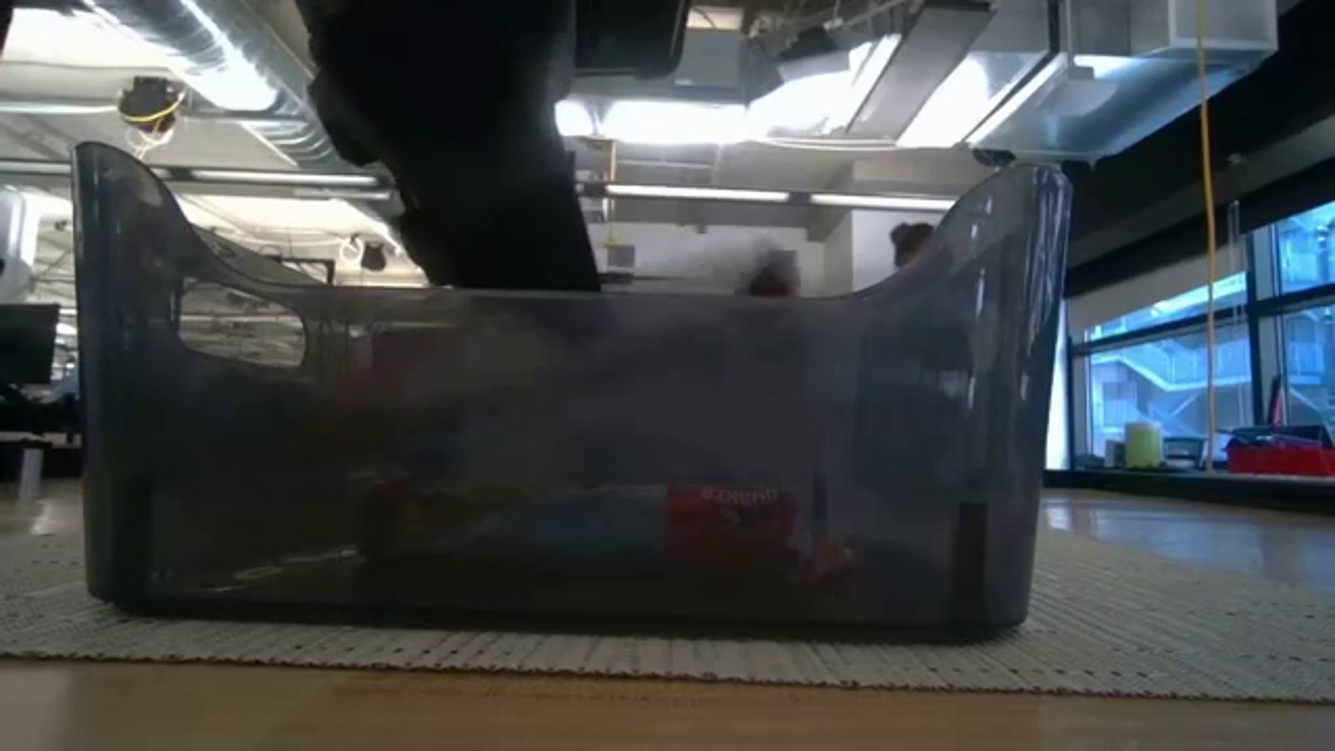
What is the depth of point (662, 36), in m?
0.22
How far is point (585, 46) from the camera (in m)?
0.22
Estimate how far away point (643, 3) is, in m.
0.20
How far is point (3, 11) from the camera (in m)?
0.36
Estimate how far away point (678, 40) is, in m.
0.22
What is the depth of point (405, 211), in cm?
24.2
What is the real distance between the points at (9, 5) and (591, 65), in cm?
37.1
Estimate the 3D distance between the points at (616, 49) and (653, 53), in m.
0.01
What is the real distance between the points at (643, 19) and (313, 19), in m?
0.09
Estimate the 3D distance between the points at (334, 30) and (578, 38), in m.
0.07
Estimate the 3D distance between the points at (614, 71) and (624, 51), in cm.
1.0
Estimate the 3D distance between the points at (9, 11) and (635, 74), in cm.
38.3
